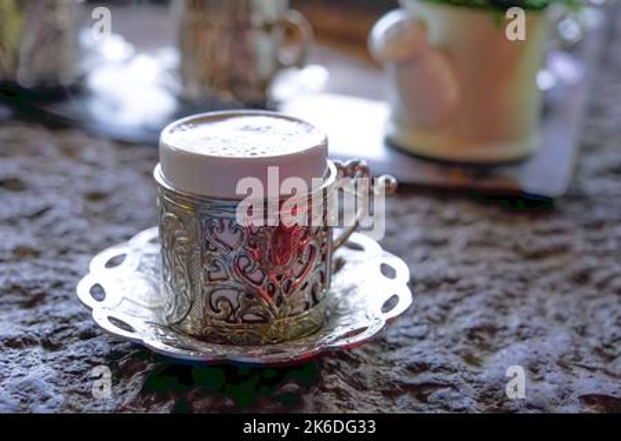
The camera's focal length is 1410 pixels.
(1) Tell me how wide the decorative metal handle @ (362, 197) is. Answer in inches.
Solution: Approx. 0.8 inches
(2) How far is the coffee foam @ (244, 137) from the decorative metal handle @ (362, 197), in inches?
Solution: Approx. 2.3 inches
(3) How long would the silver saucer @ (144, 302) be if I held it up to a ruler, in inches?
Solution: Approx. 4.6 inches
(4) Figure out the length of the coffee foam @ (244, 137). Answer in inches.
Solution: Approx. 2.1 inches
